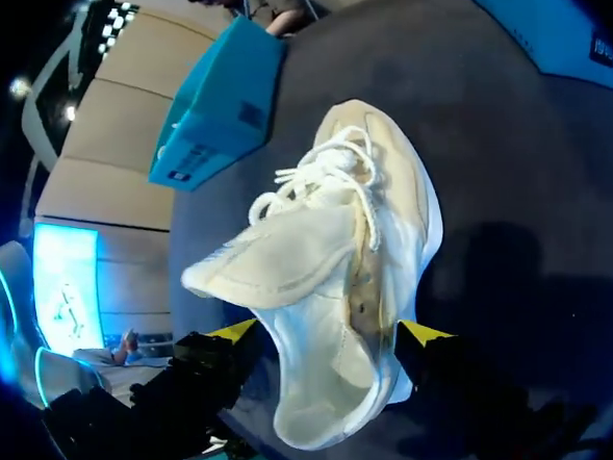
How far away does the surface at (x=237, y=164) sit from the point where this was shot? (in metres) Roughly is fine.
0.40 m

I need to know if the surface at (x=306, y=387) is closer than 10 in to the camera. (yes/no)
yes

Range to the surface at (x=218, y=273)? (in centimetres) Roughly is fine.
7 cm

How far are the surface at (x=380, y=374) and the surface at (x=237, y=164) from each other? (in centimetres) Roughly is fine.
40 cm

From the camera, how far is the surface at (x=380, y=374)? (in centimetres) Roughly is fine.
10 cm

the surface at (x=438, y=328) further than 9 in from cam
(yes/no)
no

